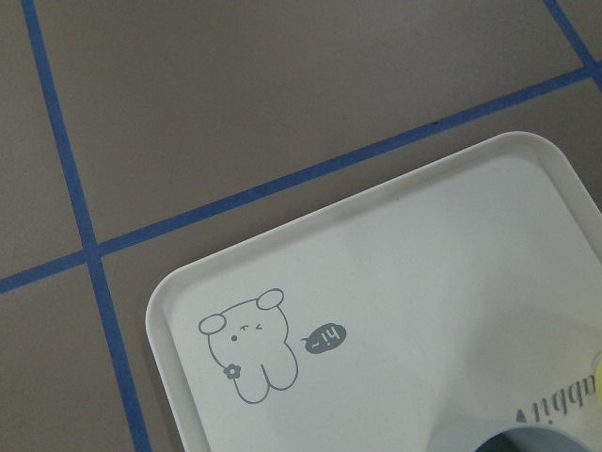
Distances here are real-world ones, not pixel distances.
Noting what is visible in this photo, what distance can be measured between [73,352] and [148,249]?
82 mm

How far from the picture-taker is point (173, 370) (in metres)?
0.280

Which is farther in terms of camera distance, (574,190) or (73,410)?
(574,190)

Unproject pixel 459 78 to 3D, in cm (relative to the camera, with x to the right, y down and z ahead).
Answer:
(12.2, -11.6, 33.7)

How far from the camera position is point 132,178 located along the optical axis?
1.049ft

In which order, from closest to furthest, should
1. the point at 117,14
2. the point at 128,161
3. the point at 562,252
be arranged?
the point at 562,252 → the point at 128,161 → the point at 117,14

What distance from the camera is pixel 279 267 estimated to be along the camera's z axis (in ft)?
0.978

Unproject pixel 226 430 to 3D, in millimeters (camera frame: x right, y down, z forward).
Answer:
(-47, 126, 272)

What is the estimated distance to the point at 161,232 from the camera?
0.309 metres

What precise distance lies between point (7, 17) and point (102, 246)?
0.723 ft

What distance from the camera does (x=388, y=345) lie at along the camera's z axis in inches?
11.19

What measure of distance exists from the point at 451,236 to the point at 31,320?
0.958 ft

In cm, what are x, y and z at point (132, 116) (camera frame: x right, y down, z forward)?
(-12.9, -8.6, 33.3)

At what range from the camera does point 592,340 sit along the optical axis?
11.16 inches

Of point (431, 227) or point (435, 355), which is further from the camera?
point (431, 227)

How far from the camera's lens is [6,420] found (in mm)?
278

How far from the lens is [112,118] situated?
0.333 m

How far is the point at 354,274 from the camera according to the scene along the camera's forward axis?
0.973 ft

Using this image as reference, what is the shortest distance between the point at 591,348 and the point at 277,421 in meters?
0.208

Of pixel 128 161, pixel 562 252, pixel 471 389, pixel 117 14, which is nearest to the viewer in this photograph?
pixel 471 389

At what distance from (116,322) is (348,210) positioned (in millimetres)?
174

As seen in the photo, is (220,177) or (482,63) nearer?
(220,177)

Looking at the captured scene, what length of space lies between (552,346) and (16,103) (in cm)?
42.5
